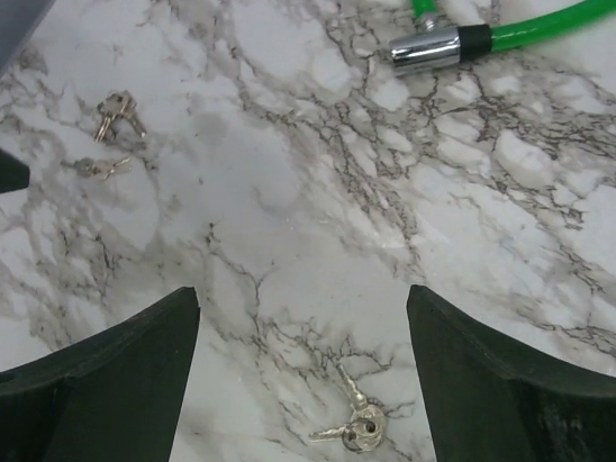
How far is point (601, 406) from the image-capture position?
4.6 cm

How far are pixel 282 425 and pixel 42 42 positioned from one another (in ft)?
1.193

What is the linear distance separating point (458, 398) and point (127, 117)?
0.319 m

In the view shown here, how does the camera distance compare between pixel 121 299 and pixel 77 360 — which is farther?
pixel 121 299

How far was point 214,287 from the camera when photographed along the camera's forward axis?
29.3 centimetres

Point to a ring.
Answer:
[351,424]

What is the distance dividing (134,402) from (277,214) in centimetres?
19.8

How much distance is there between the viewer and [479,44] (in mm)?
254

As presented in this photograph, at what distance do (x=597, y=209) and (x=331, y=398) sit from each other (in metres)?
0.184

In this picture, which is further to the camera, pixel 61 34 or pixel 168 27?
pixel 61 34

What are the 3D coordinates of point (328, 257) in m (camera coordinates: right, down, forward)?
(0.013, 0.017, 0.275)

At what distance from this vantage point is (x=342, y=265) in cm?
27.1

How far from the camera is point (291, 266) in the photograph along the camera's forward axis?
280 millimetres

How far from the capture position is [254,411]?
0.891 feet

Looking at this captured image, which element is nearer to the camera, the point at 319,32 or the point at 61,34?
the point at 319,32

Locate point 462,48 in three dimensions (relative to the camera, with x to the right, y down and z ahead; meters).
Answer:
(0.090, -0.106, 0.255)

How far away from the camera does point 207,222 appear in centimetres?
30.3

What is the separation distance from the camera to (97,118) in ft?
1.134
